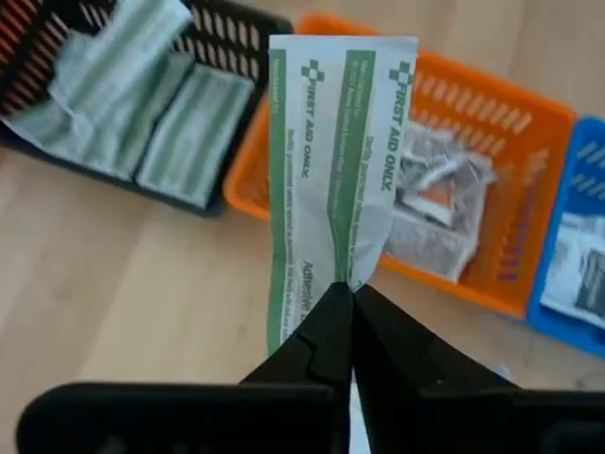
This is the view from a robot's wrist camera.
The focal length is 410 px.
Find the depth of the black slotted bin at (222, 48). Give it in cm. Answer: 23.6 centimetres.
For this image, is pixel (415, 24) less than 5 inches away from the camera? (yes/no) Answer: No.
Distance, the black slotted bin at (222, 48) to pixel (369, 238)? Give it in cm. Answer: 18.2 centimetres.
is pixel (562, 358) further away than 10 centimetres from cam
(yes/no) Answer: Yes.
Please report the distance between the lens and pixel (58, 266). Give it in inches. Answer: 8.8 inches.
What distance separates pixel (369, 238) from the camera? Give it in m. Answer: 0.102 metres.
